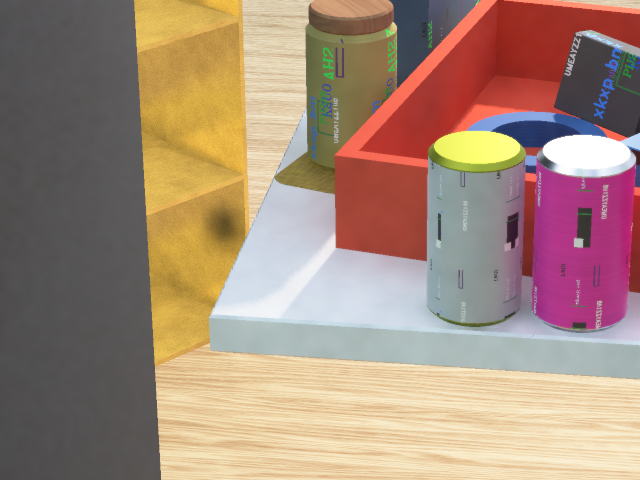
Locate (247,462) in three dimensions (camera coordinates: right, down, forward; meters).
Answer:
(-0.091, 0.280, 2.445)

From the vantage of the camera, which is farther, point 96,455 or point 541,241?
point 96,455

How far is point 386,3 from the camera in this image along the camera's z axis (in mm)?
1553

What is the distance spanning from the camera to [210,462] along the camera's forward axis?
96.29 inches

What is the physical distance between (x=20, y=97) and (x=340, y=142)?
0.263 metres

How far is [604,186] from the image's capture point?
1277 mm

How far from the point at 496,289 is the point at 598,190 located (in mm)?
102

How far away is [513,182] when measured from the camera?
129.6 cm

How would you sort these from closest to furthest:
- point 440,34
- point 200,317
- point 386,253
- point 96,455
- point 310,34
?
1. point 386,253
2. point 310,34
3. point 440,34
4. point 96,455
5. point 200,317

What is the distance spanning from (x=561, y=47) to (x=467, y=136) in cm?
44.0

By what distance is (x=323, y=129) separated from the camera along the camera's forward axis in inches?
61.68

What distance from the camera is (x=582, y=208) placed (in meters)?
1.283

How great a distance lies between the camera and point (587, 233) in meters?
1.290

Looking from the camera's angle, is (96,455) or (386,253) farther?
(96,455)

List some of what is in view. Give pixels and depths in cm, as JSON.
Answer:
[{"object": "can", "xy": [582, 233], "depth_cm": 129.1}]

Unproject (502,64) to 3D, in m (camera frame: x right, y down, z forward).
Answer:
(0.166, -0.160, 1.768)

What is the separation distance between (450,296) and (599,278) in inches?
4.02

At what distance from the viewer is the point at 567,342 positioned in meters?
1.322
